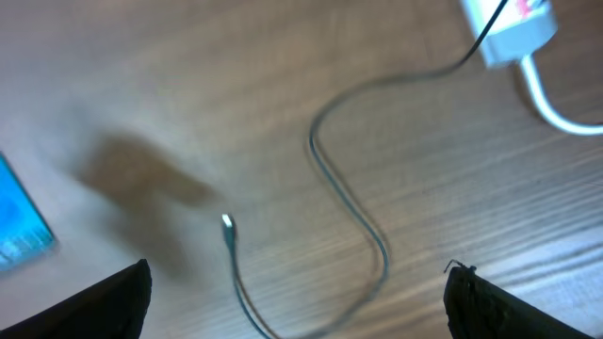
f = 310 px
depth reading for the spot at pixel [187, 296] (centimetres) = 35.5
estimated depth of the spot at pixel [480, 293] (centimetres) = 7.8
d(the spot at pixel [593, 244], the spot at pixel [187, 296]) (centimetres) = 44.8
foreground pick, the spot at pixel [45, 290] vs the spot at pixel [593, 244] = spot at pixel [593, 244]
